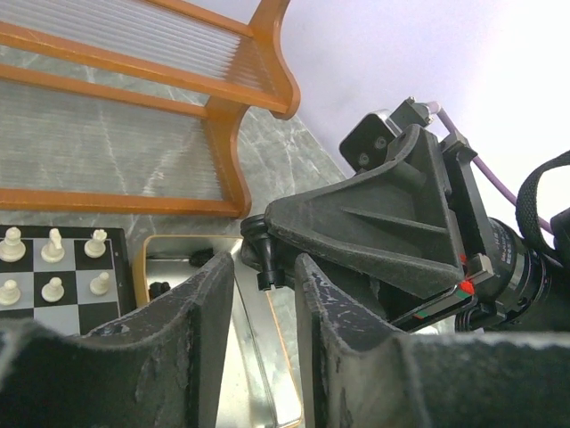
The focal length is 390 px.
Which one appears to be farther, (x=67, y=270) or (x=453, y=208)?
(x=67, y=270)

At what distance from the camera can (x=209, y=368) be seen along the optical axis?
0.323 feet

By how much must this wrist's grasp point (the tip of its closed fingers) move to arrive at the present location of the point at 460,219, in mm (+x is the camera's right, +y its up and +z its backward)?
(93, 16, -37)

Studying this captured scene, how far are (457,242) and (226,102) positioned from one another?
41.6cm

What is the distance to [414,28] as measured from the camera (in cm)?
62.1

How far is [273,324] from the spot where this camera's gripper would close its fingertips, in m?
0.250

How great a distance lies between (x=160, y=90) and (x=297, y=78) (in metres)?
0.323

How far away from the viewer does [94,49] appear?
30.4 centimetres

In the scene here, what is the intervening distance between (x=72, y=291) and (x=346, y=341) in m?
0.316

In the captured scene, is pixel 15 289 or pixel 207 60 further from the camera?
pixel 207 60

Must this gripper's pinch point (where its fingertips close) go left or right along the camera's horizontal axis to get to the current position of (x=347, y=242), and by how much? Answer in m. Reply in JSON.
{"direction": "right", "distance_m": 0.033}

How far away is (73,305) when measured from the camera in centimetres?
31.2

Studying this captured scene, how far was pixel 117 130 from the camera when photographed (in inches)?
18.53

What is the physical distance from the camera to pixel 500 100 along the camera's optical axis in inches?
22.52

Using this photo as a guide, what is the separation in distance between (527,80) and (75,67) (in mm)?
620

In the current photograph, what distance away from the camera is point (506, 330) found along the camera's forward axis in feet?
0.713

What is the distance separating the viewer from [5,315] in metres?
0.282

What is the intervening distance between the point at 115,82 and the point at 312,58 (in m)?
0.389

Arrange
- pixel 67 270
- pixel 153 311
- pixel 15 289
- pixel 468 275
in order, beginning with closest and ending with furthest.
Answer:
pixel 153 311
pixel 468 275
pixel 15 289
pixel 67 270

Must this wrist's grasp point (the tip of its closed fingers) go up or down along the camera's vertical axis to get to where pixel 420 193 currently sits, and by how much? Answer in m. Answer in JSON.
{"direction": "up", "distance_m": 0.028}

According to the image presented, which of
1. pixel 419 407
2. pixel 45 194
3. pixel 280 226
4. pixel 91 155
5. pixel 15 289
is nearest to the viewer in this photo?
pixel 419 407

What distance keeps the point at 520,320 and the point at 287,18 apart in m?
0.719

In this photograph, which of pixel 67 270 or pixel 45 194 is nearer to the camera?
pixel 67 270

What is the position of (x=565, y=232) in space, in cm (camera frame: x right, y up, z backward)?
(14.5, -0.9, -19.9)

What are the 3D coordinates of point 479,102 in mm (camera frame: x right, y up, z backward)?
(298, 170, -591)

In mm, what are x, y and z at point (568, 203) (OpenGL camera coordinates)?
(406, 15, -552)

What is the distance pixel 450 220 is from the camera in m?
0.170
